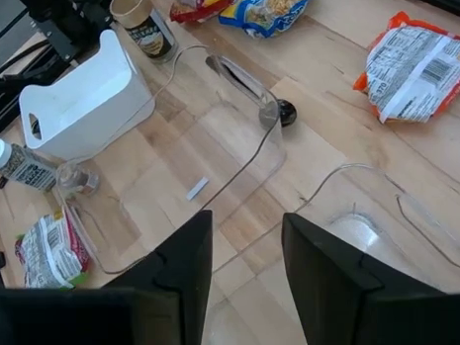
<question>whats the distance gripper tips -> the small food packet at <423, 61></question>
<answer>35.8 cm</answer>
